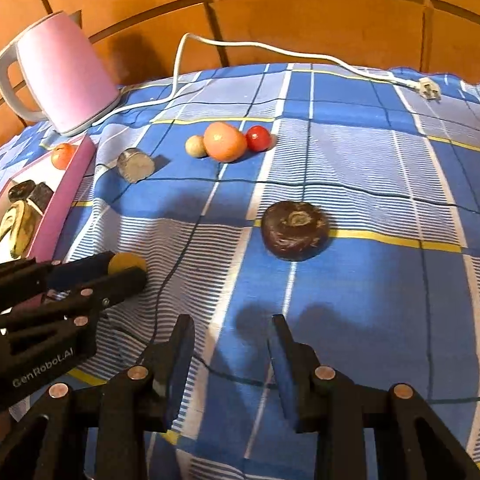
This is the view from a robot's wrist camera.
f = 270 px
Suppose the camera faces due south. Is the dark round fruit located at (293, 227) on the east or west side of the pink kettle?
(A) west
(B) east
(A) west
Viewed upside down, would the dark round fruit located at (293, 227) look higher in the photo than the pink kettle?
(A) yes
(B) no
(A) yes
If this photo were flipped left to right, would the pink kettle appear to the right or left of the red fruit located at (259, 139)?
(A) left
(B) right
(B) right
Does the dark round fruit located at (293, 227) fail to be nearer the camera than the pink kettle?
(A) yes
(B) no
(B) no
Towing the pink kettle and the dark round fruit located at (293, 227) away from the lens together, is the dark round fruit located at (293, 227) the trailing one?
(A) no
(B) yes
(B) yes
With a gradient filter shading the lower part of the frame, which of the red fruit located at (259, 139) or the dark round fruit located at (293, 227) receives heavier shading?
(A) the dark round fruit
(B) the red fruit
(A) the dark round fruit
